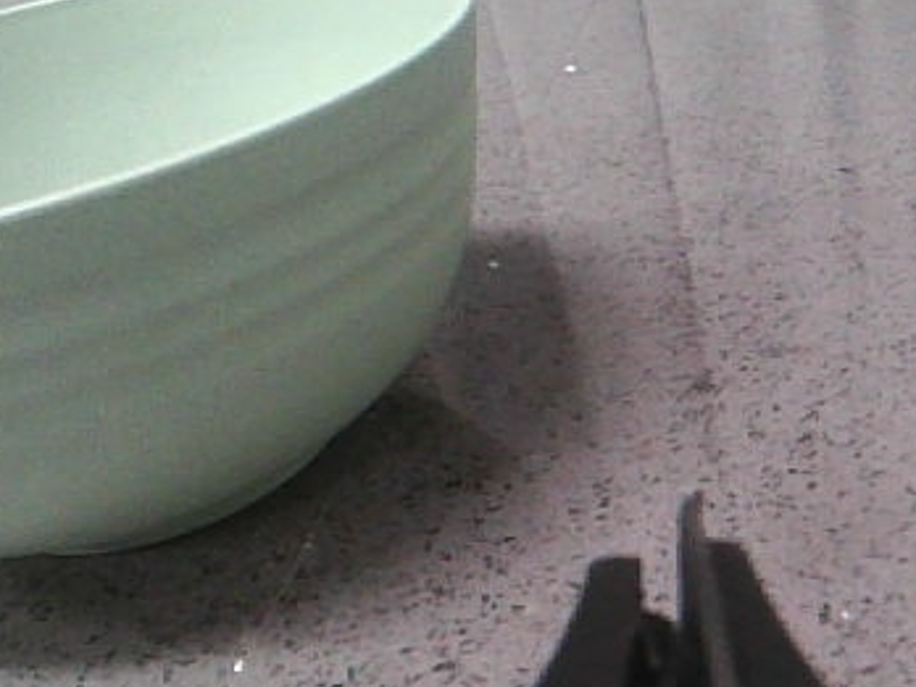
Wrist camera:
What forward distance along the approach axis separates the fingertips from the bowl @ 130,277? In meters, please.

0.105

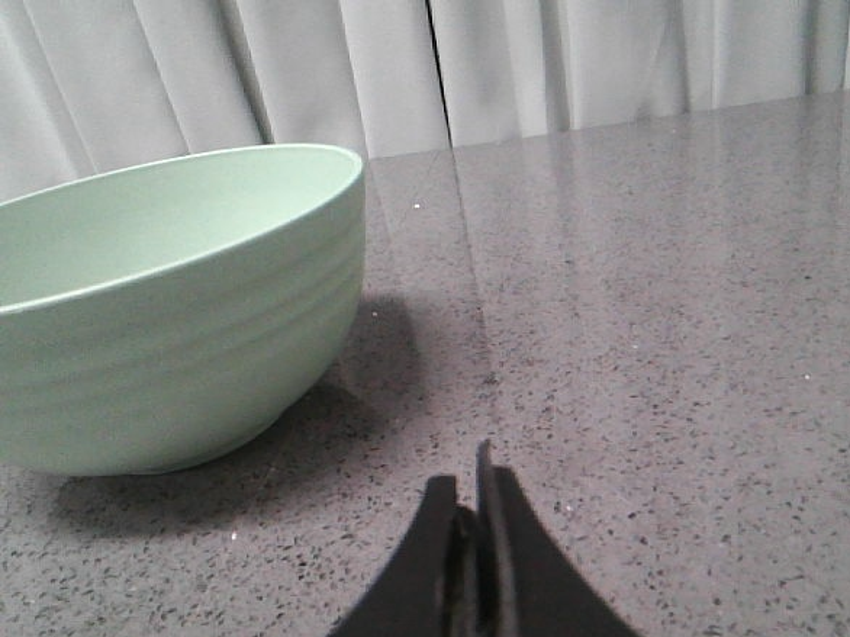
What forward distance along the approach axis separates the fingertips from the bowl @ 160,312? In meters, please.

0.102

